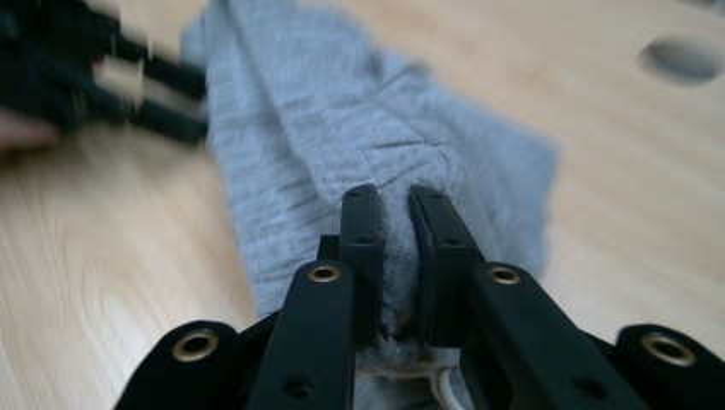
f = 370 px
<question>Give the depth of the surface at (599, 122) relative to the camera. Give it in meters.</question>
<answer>It's 0.238 m away.</answer>
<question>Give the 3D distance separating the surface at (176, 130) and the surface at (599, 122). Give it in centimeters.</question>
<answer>Somewhere around 26.4 cm.</answer>
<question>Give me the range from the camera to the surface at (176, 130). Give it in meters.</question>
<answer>I'd estimate 0.221 m.</answer>
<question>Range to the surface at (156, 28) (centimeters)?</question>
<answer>31.5 cm from the camera.</answer>
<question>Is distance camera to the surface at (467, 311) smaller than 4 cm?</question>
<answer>Nope</answer>
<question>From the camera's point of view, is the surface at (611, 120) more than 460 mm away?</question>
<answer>Nope</answer>
